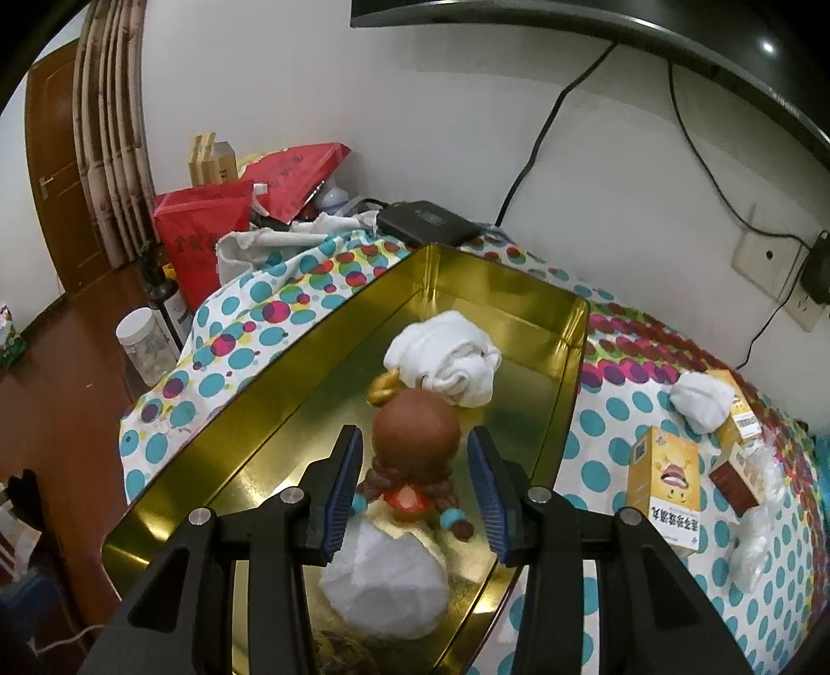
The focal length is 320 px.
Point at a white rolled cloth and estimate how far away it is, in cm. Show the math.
Position in the image: (446, 358)
Edges: (397, 335), (495, 373)
Size in pixels = √((495 - 397)² + (373 - 335)²) = 105 px
Actual size ≈ 6.8 cm
Distance from the camera = focal length · actual size / size in pixels = 320 · 6.8 / 105 = 20.7 cm
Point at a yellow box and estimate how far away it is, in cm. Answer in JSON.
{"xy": [664, 482], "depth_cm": 14.3}
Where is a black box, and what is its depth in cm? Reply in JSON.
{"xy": [425, 220], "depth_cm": 39.2}
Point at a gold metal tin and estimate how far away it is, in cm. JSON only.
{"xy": [312, 394], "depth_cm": 21.1}
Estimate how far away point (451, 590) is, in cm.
13.1
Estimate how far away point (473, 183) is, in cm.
39.4
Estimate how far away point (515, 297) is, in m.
0.269
